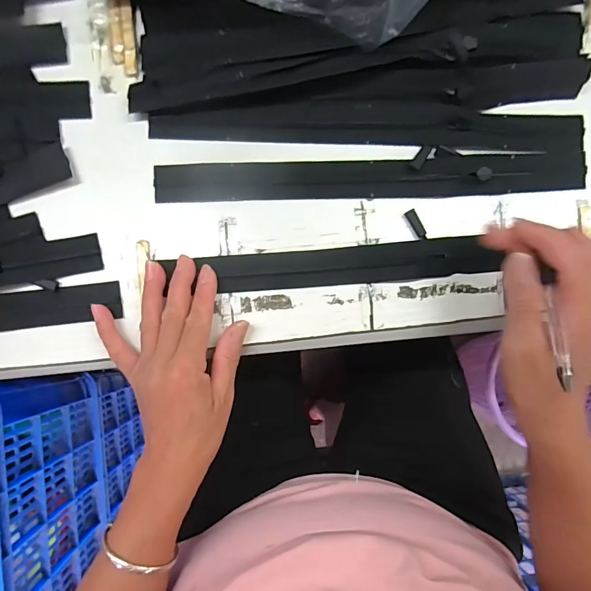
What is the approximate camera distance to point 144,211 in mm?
338

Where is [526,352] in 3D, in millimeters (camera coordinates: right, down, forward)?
(156, 41, 282)

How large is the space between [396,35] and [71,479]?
73.9 cm

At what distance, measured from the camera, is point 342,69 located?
0.353 m

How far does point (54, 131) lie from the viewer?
337mm

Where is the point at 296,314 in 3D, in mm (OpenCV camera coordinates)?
(0, 18, 337)

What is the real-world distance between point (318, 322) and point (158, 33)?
268mm

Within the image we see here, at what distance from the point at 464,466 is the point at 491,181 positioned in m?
0.312

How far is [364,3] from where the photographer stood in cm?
32.9

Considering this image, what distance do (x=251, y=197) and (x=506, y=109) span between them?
0.727 ft

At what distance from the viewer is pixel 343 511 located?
330 millimetres

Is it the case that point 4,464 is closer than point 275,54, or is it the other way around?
point 275,54

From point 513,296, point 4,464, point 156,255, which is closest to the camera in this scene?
point 513,296

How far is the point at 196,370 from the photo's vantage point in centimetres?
29.0

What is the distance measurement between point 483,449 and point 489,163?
1.086 ft

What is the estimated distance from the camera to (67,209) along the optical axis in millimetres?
334

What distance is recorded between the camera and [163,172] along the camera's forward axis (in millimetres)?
343

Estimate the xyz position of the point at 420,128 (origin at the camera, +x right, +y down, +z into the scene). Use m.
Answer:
(0.100, -0.132, 0.356)

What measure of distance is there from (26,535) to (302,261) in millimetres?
516

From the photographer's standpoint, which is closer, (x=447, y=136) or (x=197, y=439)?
(x=197, y=439)

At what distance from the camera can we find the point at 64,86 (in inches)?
13.52

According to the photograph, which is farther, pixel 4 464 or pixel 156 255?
pixel 4 464

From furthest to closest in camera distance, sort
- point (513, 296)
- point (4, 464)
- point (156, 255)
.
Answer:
point (4, 464) → point (156, 255) → point (513, 296)
